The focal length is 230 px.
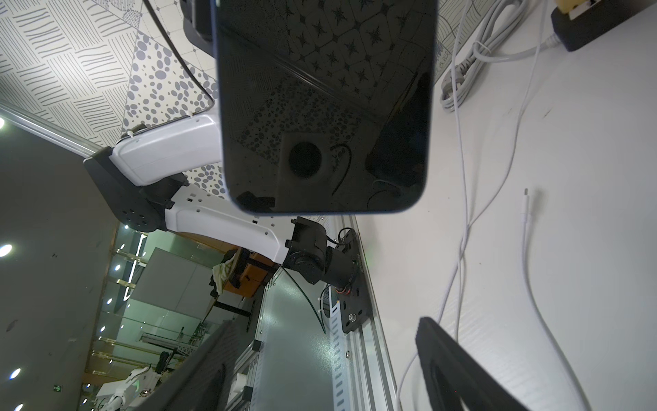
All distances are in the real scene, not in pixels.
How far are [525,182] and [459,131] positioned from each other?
0.118 m

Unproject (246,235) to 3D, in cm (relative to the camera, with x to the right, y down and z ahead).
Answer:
(-13.0, 5.3, 38.1)

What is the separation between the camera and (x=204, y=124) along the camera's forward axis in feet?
0.927

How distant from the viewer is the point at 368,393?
0.311m

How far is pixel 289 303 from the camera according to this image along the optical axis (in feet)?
2.226

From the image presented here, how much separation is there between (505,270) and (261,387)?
0.641 m

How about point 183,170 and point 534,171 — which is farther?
point 183,170

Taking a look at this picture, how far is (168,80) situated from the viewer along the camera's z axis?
1.847ft

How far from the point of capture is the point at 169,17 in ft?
1.644

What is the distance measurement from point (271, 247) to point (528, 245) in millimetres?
334

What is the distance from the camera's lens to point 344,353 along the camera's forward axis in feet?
1.256

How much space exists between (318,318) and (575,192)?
449 mm

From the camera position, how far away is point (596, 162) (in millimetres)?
205

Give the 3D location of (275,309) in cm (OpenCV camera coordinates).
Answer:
(-16.1, 33.2, 75.5)

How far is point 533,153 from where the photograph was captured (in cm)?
25.6

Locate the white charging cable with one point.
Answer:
[525, 232]

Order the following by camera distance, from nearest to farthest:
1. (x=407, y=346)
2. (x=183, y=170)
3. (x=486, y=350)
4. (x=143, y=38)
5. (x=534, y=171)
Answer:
(x=486, y=350)
(x=534, y=171)
(x=407, y=346)
(x=183, y=170)
(x=143, y=38)
